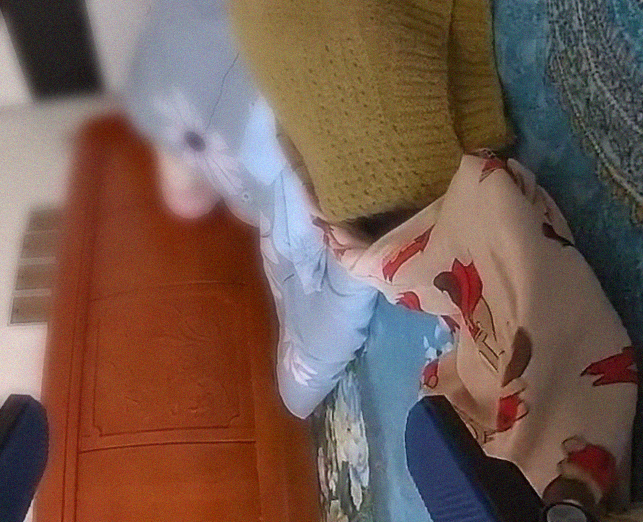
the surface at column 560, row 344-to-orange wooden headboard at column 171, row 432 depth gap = 947 mm
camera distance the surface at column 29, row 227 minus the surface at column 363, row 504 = 878 mm
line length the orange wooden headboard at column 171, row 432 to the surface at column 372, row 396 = 631 mm
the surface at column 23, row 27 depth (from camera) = 1628 mm
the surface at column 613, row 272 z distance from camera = 214 mm
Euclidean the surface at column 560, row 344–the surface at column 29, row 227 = 1736 mm
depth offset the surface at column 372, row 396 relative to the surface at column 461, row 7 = 383 mm
